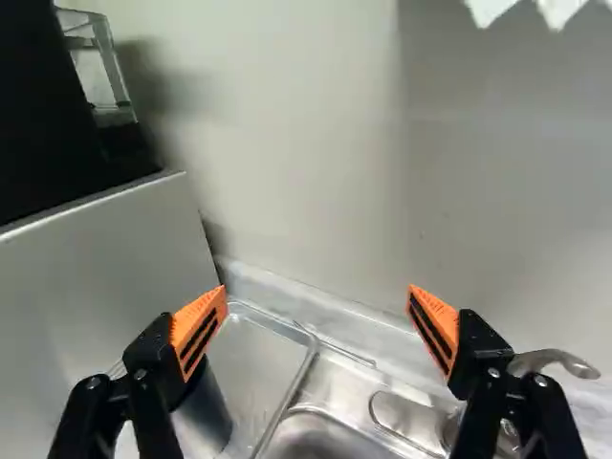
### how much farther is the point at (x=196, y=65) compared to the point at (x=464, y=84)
11.5 cm

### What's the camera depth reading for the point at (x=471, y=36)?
20.6 cm

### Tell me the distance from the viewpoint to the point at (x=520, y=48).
19.5 cm

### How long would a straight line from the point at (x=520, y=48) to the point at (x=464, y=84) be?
4.8 cm

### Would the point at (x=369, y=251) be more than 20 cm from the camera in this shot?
Yep

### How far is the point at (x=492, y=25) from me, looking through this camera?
19.6 cm

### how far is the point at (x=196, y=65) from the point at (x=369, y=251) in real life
38.7 cm

